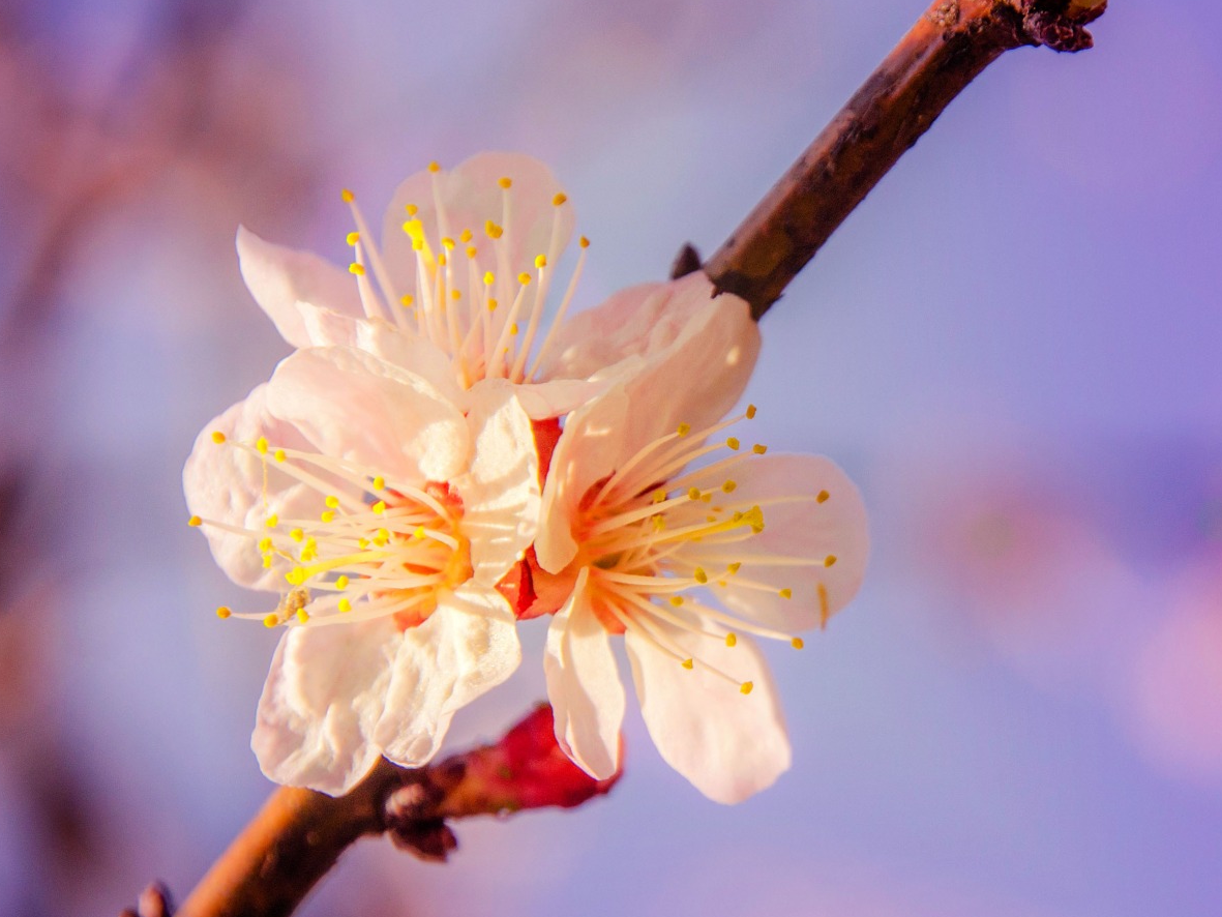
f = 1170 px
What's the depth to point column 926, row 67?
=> It's about 54 millimeters away.
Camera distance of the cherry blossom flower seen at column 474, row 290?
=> Its depth is about 64 millimeters.
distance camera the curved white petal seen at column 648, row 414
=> The camera is 56 millimeters from the curved white petal seen at column 648, row 414.
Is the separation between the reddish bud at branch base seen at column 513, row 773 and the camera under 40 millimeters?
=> nope
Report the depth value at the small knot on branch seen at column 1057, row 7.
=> Depth: 52 millimeters.
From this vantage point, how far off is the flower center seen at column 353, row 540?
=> 61 millimeters or so.
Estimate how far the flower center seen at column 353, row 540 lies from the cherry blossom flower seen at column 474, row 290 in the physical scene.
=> Around 15 millimeters.
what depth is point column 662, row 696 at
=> The depth is 61 millimeters.
